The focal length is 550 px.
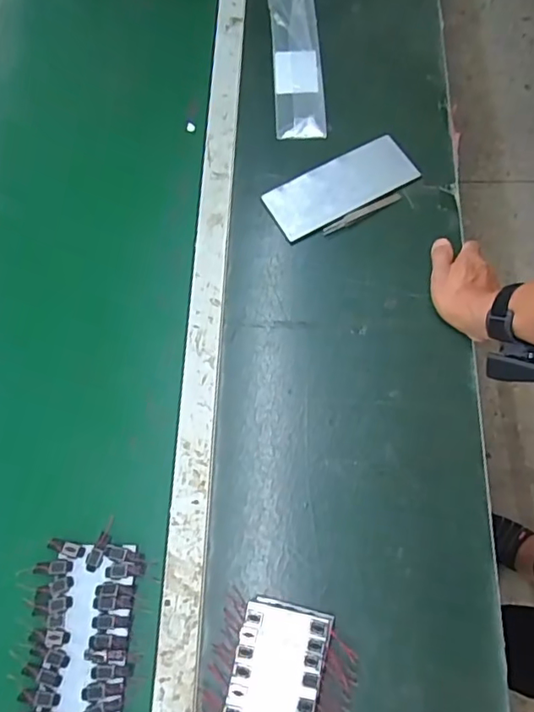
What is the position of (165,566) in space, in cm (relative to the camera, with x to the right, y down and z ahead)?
(-10.4, 21.9, 57.0)

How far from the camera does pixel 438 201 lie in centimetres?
71.5

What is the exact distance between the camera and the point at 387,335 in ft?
2.12

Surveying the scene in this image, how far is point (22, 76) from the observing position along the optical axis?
83.4 cm

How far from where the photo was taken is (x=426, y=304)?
658mm

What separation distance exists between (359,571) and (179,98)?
66.7 cm

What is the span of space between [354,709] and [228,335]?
0.41 m

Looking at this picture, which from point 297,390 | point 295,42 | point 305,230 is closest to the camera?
point 297,390

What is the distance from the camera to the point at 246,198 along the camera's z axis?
2.393 feet

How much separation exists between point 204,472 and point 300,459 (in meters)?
0.11

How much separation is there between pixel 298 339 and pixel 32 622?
405 millimetres

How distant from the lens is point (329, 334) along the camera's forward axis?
2.136 feet

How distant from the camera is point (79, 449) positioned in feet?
1.99

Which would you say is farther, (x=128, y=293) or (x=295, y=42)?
(x=295, y=42)

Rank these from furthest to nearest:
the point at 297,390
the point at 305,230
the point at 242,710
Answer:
the point at 305,230 → the point at 297,390 → the point at 242,710

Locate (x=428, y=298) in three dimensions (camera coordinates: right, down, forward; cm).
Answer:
(20.0, -6.9, 66.1)

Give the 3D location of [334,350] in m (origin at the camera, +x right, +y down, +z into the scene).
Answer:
(0.082, -0.005, 0.645)

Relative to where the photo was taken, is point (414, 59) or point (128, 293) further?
point (414, 59)

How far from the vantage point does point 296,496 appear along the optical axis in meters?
0.58

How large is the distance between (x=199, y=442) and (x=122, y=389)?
0.11m

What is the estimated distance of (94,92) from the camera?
2.720ft

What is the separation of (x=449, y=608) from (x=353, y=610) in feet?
0.31

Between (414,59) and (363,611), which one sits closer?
(363,611)
